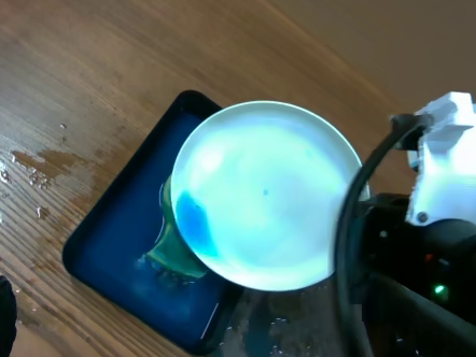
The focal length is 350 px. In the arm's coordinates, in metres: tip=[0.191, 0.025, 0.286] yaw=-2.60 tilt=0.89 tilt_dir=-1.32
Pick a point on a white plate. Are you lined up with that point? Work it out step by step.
White plate: at (267, 161)
Where the gripper would land if lowered straight down: (90, 306)
Gap right in the picture ≈ 0.135 m
Gap up in the picture ≈ 0.128 m
Picture right, in the arm's axes = (cos(yaw), sin(yaw)) = (cos(-2.60), sin(-2.60)) = (-0.857, -0.516)
Picture up, in the arm's axes = (-sin(yaw), cos(yaw)) = (0.516, -0.857)
Move = gap right · picture right + gap up · picture up = 0.135 · (-0.857, -0.516) + 0.128 · (0.516, -0.857) = (-0.050, -0.179) m
Target = tip + move = (0.191, 0.025) + (-0.050, -0.179) = (0.141, -0.154) m
Distance to move = √((-0.050)² + (-0.179)²) = 0.186 m
Lined up (within 0.02 m)? 0.186 ≥ 0.02, so no
